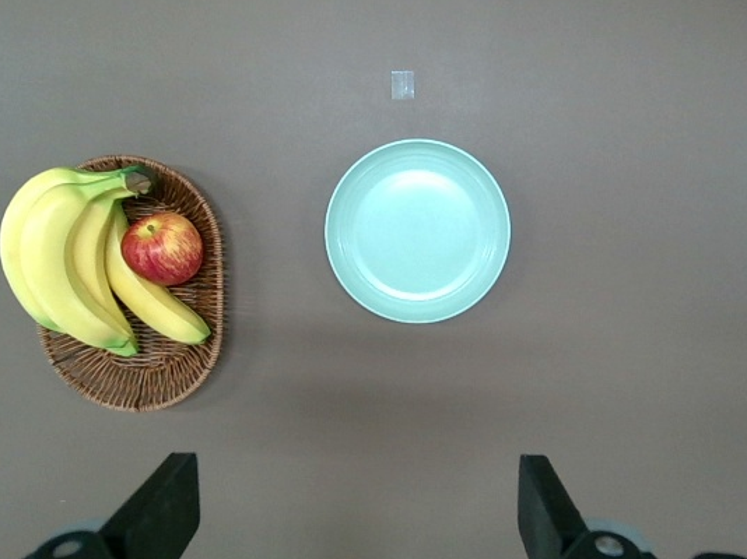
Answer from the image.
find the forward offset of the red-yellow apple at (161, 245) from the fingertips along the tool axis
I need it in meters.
0.382 meters
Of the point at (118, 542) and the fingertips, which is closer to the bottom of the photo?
the point at (118, 542)
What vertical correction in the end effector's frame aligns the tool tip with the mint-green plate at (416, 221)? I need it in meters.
up: 0.068 meters
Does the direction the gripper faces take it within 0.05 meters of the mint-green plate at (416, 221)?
no
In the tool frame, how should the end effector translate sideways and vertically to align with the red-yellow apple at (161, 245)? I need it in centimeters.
left: 22.4 centimeters, up: 4.5 centimeters
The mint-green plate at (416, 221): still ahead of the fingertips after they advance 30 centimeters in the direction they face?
yes
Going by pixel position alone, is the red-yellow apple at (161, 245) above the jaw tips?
yes
